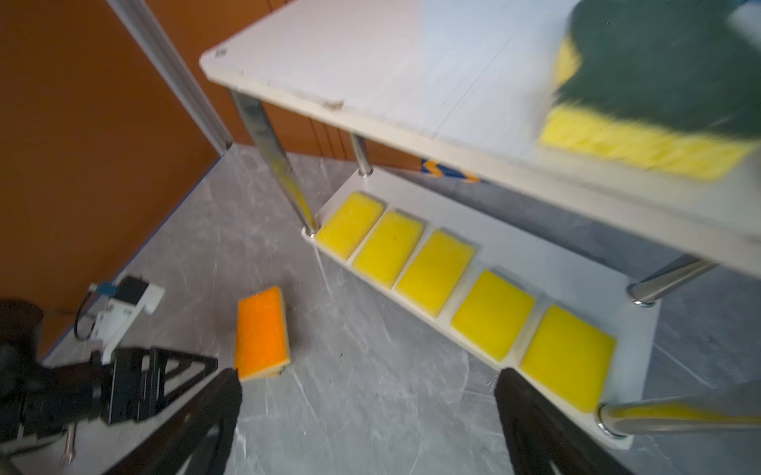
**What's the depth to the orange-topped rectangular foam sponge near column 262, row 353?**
38.6 cm

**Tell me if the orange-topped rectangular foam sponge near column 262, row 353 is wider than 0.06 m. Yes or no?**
yes

